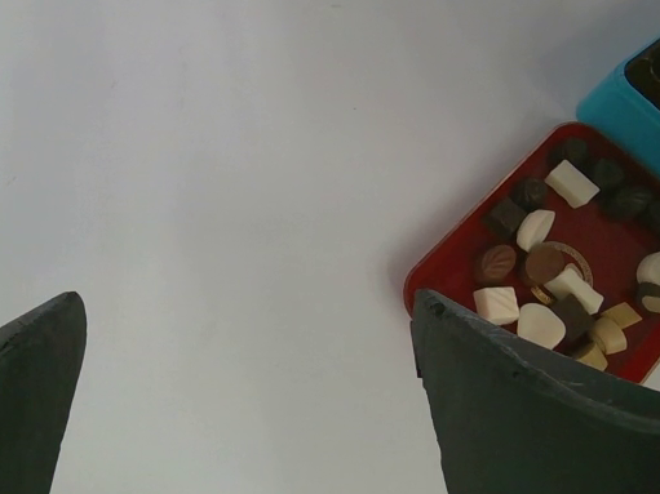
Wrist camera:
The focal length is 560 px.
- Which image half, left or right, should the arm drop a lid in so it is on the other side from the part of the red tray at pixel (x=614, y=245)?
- Left
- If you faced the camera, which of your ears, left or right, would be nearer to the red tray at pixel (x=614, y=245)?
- Left
